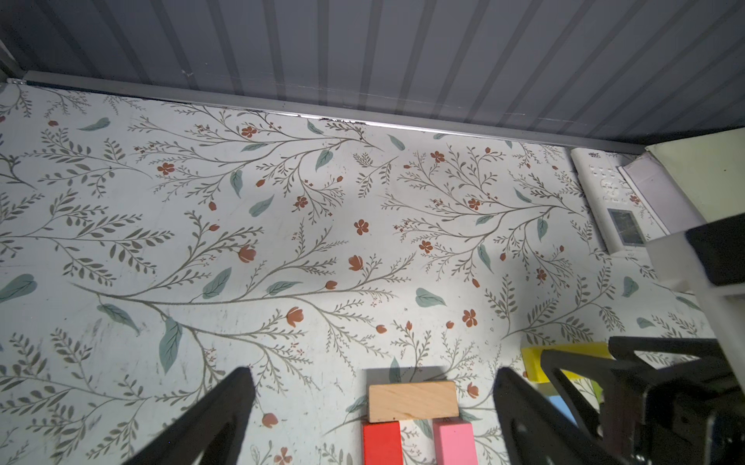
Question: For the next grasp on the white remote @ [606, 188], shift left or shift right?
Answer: right

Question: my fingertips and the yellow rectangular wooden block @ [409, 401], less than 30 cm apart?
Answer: Yes.

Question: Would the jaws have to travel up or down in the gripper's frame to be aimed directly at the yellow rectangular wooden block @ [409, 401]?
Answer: down

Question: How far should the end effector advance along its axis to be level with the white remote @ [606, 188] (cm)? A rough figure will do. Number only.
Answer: 28

